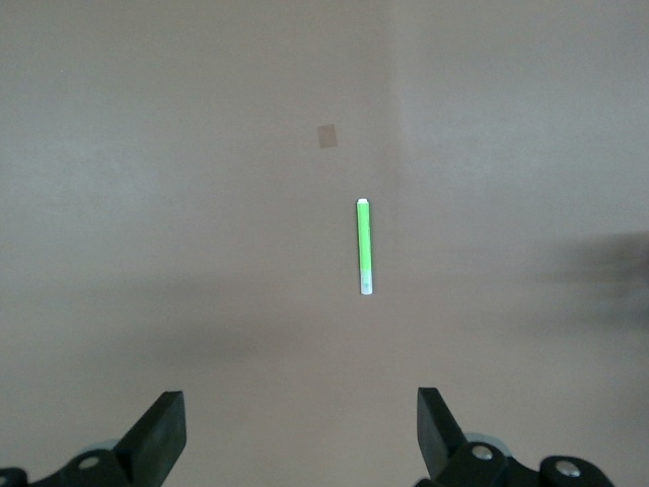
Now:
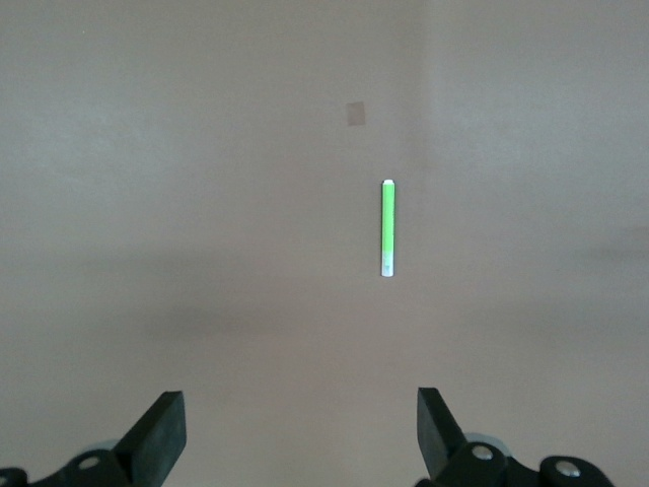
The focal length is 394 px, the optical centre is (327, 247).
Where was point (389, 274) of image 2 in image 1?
[369, 292]
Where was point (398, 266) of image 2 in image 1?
[376, 284]
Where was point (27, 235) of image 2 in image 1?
[10, 269]
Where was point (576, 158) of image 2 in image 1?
[546, 169]
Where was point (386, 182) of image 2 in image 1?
[361, 201]
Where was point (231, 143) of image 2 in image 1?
[207, 170]
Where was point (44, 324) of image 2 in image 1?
[28, 357]
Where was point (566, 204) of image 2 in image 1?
[540, 214]
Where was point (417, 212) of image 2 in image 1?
[393, 229]
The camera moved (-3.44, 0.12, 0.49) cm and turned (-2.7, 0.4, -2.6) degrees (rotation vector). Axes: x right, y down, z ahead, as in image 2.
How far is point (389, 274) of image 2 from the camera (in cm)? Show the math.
In image 1: (369, 292)
Lens distortion: small
With the camera's turn undone = (369, 292) rotated by (2.7, -0.4, 2.6) degrees = (364, 275)
Parallax in x = 364 - 389 = -25 px
Pixels from centre = 364 - 327 = 37 px
Depth = (focal length × move right - pixels from centre × move ahead) / parallax = (394 × (-3.44) - 37 × 0.49) / (-25) = (-1355.36 - 18.13) / (-25) = -1373.49 / (-25) = 54.9 cm
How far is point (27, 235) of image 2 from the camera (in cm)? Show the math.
In image 1: (10, 269)
Lens distortion: small
With the camera's turn undone = (10, 269) rotated by (2.7, -0.4, 2.6) degrees = (5, 236)
Parallax in x = 5 - 27 = -22 px
Pixels from centre = 5 - 327 = -322 px
Depth = (focal length × move right - pixels from centre × move ahead) / parallax = (394 × (-3.44) - (-322) × 0.49) / (-22) = (-1355.36 - (-157.78)) / (-22) = -1197.58 / (-22) = 54.4 cm
